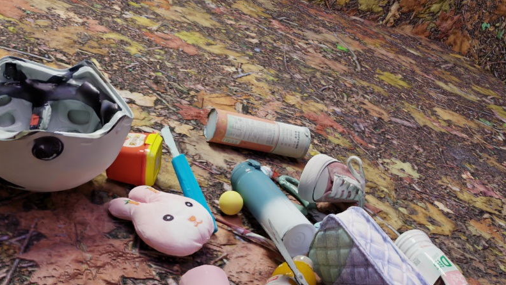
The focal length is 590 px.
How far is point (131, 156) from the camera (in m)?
0.917
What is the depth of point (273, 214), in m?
0.934
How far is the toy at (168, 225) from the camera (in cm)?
86.6
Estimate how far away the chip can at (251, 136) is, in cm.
121.7
